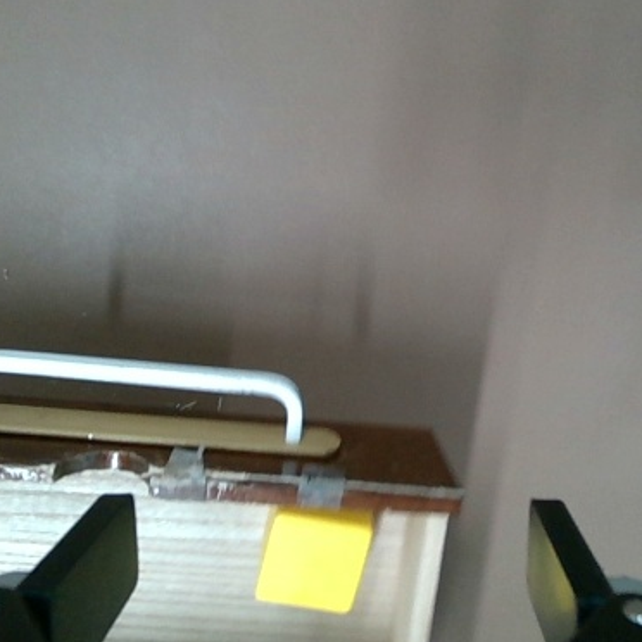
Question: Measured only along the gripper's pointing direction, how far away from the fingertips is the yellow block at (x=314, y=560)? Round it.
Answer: Estimated 6 inches.

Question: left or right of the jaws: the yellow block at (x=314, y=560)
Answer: I'm going with left.

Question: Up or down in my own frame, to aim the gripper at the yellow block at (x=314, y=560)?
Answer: The gripper should go down.

